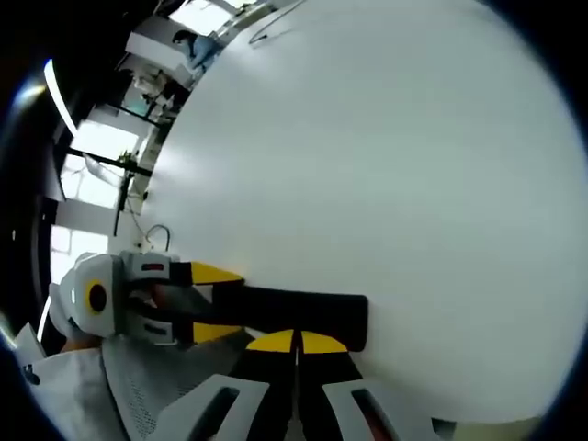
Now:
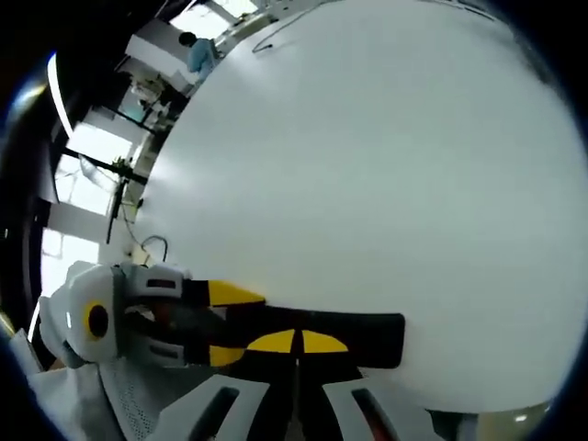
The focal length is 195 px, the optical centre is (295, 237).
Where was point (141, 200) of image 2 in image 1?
[146, 193]
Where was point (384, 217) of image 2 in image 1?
[354, 201]
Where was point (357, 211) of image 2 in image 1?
[330, 197]
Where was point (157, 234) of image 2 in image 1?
[160, 224]
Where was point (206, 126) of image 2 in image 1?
[205, 119]
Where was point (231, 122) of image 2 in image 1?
[227, 116]
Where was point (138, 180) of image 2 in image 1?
[143, 173]
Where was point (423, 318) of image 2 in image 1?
[390, 302]
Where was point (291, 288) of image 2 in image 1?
[271, 269]
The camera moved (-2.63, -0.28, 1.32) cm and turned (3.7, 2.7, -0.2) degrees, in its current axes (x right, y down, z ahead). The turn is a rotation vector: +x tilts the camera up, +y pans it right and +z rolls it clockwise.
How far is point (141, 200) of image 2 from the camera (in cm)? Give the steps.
Same point in image 1: (146, 193)
Lens distortion: too large to triangulate
Estimated depth ≈ 54.2 cm
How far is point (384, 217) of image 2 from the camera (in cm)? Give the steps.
Same point in image 1: (354, 201)
Lens distortion: too large to triangulate
Estimated depth ≈ 12.9 cm
